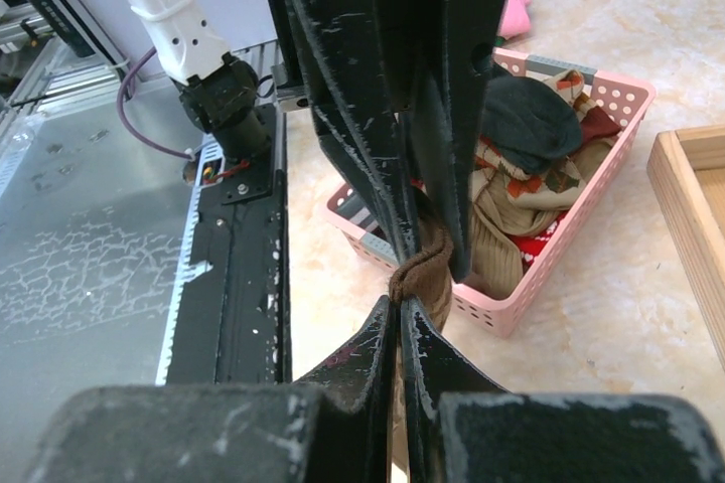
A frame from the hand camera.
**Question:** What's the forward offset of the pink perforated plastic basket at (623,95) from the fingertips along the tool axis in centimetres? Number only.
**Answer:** 32.1

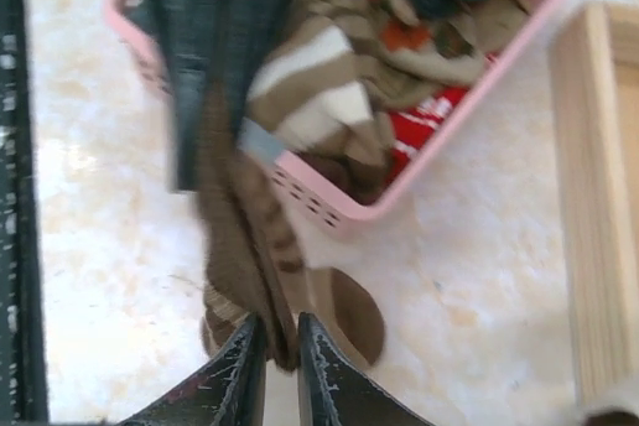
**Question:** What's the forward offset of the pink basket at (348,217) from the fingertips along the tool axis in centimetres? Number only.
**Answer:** 12.5

